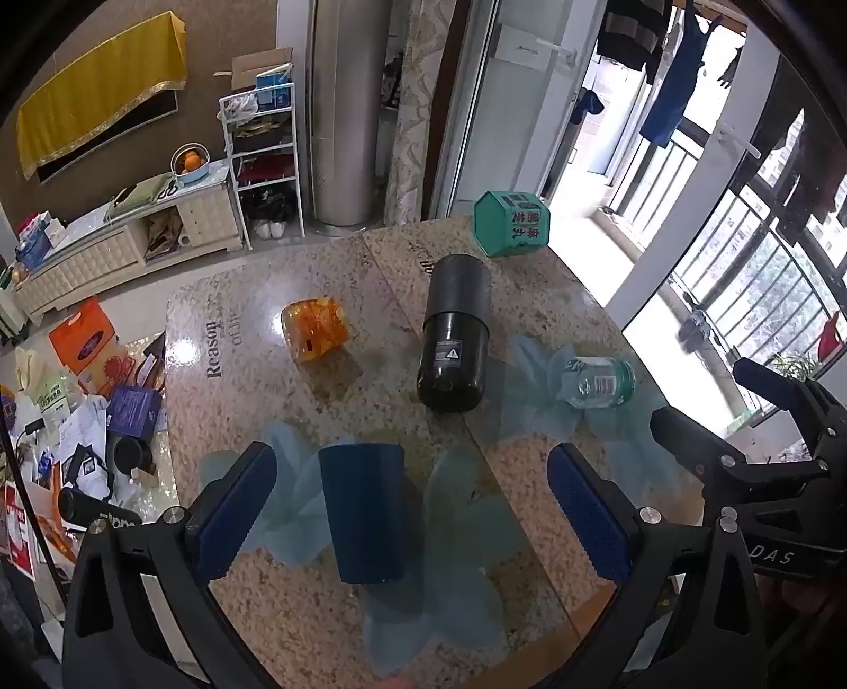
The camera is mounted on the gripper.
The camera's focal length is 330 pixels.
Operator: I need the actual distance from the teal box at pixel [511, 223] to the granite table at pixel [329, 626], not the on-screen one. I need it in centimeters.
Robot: About 54.1 cm.
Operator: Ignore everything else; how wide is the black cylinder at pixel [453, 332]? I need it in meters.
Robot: About 0.072 m.
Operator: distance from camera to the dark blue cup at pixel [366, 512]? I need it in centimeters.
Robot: About 22.7 cm.
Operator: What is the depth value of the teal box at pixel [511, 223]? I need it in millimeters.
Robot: About 436 mm.
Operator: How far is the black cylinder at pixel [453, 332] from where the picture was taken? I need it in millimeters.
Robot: About 322 mm.
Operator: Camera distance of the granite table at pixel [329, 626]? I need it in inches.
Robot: About 8.4 in.
